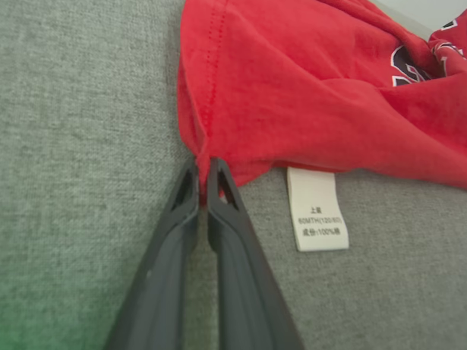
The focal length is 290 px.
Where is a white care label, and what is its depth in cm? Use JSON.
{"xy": [316, 214], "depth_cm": 11.2}
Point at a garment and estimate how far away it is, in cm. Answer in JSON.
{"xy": [319, 91], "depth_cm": 11.7}
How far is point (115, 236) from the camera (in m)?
0.080
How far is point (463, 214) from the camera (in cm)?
15.8
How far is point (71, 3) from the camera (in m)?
0.114
